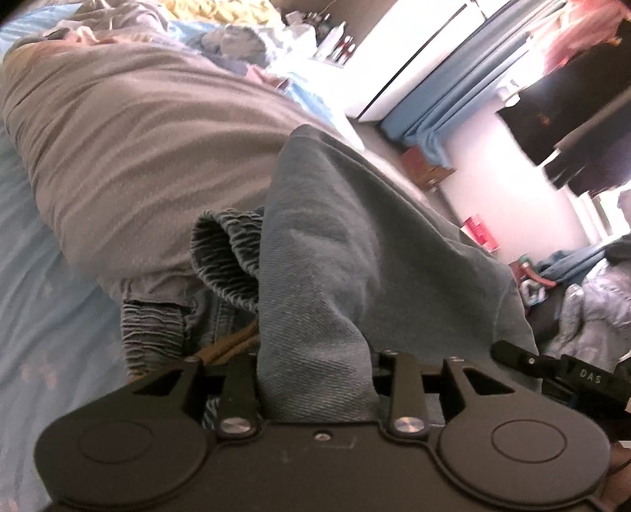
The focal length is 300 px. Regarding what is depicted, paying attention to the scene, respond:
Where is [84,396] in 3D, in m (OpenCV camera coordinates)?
(-0.267, 0.143, 0.229)

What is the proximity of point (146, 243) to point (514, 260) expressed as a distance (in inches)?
79.35

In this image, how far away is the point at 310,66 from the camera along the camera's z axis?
108.2 cm

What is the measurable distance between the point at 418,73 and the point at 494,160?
0.721m

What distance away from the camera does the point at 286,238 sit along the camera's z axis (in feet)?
0.374

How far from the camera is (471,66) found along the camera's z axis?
1247 millimetres

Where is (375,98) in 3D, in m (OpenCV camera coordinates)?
(0.319, -0.991, 1.475)

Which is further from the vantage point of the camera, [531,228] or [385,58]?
[531,228]

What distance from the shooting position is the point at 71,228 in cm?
18.5

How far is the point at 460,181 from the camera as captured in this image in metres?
1.750

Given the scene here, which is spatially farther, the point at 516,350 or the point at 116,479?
the point at 516,350

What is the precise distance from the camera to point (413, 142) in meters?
1.678

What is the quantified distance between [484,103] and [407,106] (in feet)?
1.652

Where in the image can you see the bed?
(47, 284)

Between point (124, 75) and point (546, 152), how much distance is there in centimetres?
105.7

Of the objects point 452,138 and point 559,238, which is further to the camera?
point 452,138

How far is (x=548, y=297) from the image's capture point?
1236 mm

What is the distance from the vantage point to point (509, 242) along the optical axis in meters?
1.631
